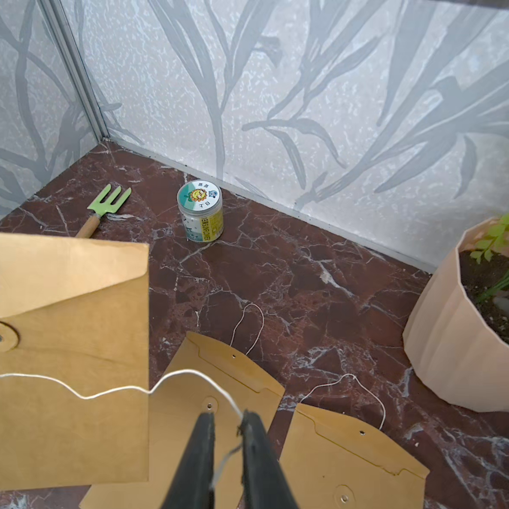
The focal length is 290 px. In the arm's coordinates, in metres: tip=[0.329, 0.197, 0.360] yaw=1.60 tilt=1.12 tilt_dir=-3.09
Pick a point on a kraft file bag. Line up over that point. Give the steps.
Kraft file bag: pixel (23, 384)
Going straight down, the gripper lands at: (240, 478)
Gap right in the picture ≈ -0.136 m
Gap up in the picture ≈ 0.035 m
Picture right, in the arm's axes = (cos(yaw), sin(yaw)) = (cos(1.60), sin(1.60)) = (-0.029, 1.000)
Picture up, in the arm's axes = (-sin(yaw), cos(yaw)) = (-1.000, -0.029)
Move = gap right * picture right + gap up * picture up = -0.136 * (-0.029, 1.000) + 0.035 * (-1.000, -0.029) = (-0.031, -0.137) m
New position = tip + move = (0.329, 0.197) + (-0.031, -0.137) = (0.298, 0.060) m
Distance to move = sqrt((-0.031)^2 + (-0.137)^2) = 0.140 m
Lined up already (within 0.02 m)? 0.140 >= 0.02, so no
